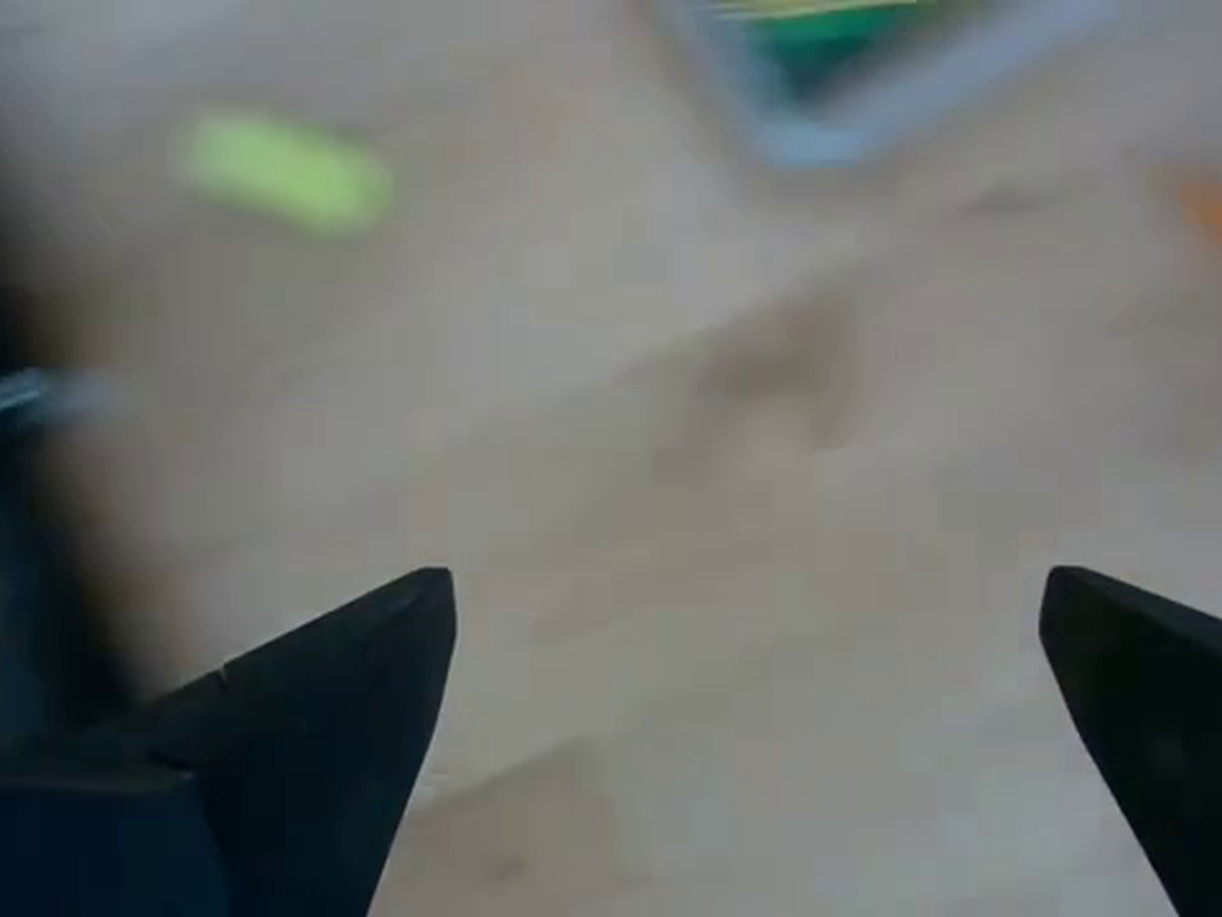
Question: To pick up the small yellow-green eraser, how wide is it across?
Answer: roughly 27 millimeters

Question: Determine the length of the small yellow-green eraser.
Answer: I'd put the small yellow-green eraser at 60 millimeters.

